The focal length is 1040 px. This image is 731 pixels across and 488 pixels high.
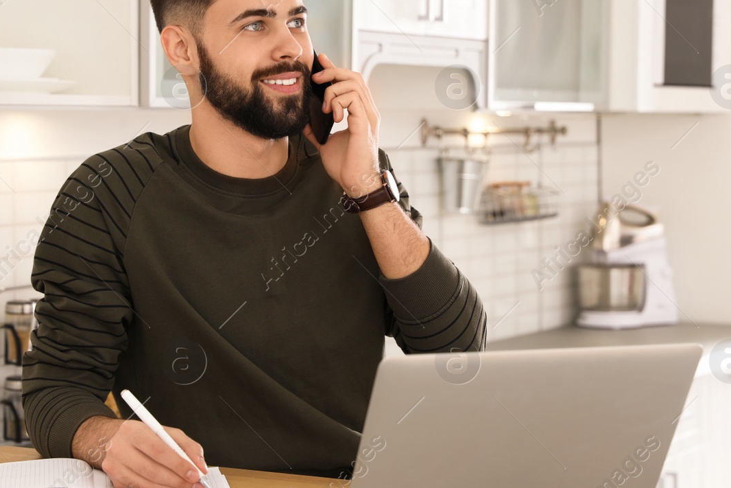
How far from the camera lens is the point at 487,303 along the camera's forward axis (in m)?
3.36

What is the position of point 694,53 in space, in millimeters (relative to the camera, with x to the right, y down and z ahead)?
(1067, -617, 3423)

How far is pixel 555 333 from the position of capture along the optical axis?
3.53 m

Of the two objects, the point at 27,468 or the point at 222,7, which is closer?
the point at 27,468

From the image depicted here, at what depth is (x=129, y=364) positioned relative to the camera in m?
1.58

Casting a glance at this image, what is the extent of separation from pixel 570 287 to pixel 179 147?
7.68ft

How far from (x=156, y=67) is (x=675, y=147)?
7.32ft

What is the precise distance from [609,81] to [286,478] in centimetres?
238

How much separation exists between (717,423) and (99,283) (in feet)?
7.84

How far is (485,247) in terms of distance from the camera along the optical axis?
11.1ft

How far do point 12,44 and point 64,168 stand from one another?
29 centimetres

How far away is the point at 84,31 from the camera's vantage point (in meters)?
1.96

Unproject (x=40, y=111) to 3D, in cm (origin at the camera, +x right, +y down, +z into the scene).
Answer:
(-67, -27, 211)

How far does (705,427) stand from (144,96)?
2.14 meters

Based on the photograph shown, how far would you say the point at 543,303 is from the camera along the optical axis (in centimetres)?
360

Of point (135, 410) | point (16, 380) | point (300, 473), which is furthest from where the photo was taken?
point (16, 380)

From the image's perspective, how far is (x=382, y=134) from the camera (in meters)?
2.97

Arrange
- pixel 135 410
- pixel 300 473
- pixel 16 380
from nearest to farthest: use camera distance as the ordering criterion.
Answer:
pixel 135 410
pixel 300 473
pixel 16 380

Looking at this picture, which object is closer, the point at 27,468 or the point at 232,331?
the point at 27,468

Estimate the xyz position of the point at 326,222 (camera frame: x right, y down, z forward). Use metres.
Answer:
(-0.06, -0.03, 1.60)

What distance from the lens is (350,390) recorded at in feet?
5.23

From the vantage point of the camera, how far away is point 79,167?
1.57m
